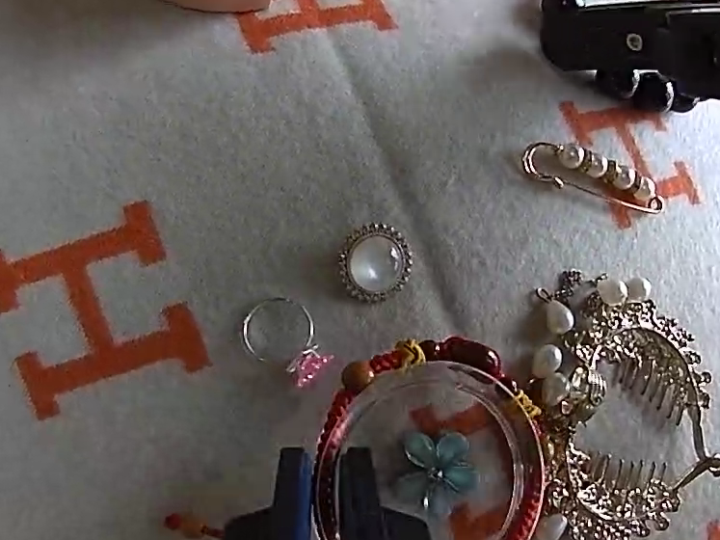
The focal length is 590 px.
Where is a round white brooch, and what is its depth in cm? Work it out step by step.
Location: (375, 260)
Edge pixels: (340, 279), (408, 245)
Apparent size = sqrt((408 - 340)**2 + (279 - 245)**2) = 76 px
True size ~ 2.0 cm
Distance from the camera = focal length * true size / apparent size = 590 * 2.0 / 76 = 15.5 cm
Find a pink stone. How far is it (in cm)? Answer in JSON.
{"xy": [283, 334], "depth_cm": 14.4}
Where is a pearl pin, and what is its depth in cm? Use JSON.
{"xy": [597, 176], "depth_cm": 16.4}
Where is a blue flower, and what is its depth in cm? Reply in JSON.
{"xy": [433, 472], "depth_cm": 13.7}
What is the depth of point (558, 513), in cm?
14.6
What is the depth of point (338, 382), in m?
0.14
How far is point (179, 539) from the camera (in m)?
0.13
